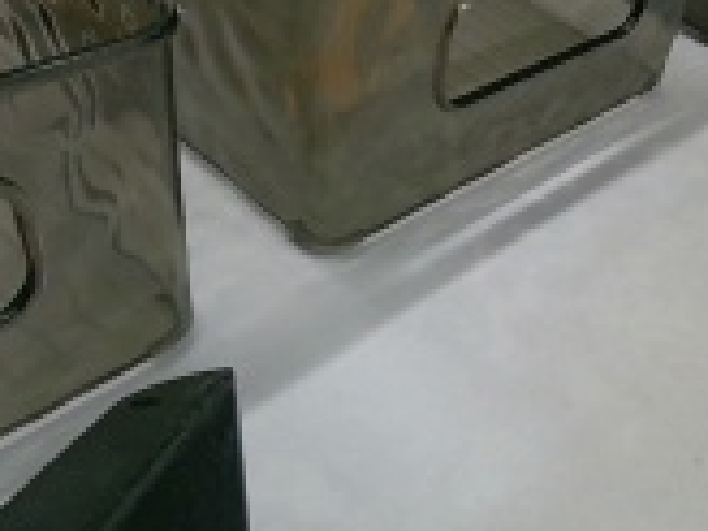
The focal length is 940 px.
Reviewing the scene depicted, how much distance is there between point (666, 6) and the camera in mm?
279

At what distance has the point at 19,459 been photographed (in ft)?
0.62

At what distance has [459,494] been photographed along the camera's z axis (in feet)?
0.62

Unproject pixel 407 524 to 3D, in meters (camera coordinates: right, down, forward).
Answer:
(0.011, 0.052, 0.184)

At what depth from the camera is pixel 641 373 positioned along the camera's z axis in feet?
0.71

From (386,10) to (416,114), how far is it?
3.3 centimetres

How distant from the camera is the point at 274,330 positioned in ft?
0.72

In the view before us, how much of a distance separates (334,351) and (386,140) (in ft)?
0.17

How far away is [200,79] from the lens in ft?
0.79

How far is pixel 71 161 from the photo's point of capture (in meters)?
0.17

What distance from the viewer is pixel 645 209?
0.26 m

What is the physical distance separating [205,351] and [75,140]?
65mm

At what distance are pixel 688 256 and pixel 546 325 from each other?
0.175 feet

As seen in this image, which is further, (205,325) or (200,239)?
(200,239)

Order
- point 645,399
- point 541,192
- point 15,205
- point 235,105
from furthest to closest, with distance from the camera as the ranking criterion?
point 541,192 → point 235,105 → point 645,399 → point 15,205

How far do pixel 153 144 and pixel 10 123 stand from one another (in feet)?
0.09

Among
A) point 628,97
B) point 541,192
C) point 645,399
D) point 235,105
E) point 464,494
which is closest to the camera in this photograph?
point 464,494

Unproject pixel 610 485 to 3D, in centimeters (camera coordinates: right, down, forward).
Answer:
(5.5, 4.7, 19.3)

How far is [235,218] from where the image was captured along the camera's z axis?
0.25 meters

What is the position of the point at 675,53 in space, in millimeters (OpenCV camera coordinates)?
(116, -76, 330)

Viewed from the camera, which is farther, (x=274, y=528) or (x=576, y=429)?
(x=576, y=429)

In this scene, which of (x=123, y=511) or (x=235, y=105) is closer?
(x=123, y=511)
